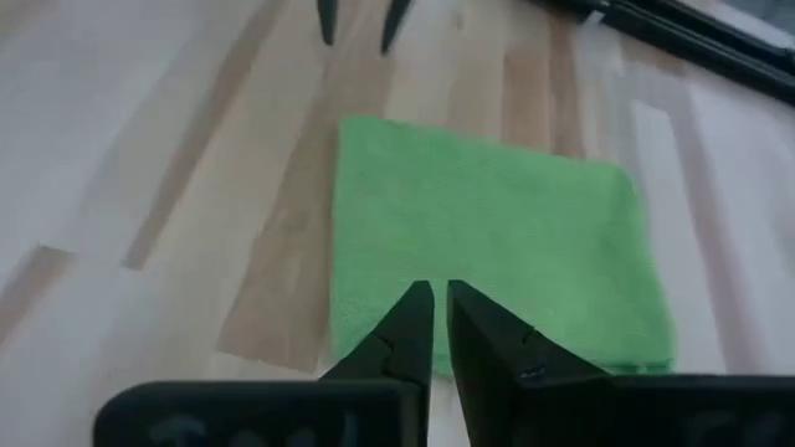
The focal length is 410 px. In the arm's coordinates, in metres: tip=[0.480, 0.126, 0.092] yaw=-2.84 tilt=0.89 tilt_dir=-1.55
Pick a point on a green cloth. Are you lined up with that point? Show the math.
Green cloth: at (514, 219)
Spot straight below the gripper: (350, 359)
Offset right in the image: about 0.105 m
Offset up in the image: about 0.095 m
Image right, in the arm's axes = (cos(yaw), sin(yaw)) = (cos(-2.84), sin(-2.84)) = (-0.955, -0.297)
Image up, in the arm's axes = (-sin(yaw), cos(yaw)) = (0.297, -0.955)
Move = offset right * image right + offset up * image up = 0.105 * (-0.955, -0.297) + 0.095 * (0.297, -0.955) = (-0.072, -0.122) m
Target = tip + move = (0.480, 0.126) + (-0.072, -0.122) = (0.408, 0.004) m
Length of the move = sqrt((-0.072)^2 + (-0.122)^2) = 0.142 m
Lined up (within 0.02 m)? 0.142 >= 0.02, so no
